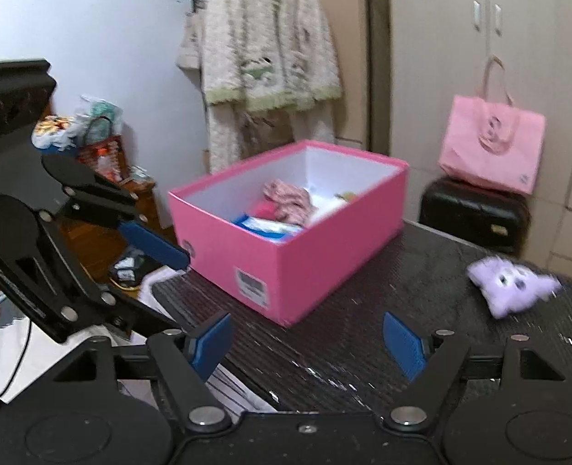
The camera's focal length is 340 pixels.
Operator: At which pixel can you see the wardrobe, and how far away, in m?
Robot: x=517, y=38, 0.755 meters
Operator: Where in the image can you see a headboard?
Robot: no headboard in view
